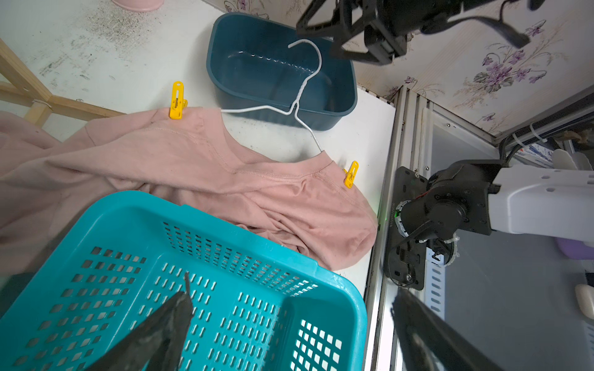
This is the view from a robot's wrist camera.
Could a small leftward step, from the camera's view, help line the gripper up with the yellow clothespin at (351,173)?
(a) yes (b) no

b

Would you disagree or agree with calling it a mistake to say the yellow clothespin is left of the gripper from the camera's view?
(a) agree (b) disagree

a

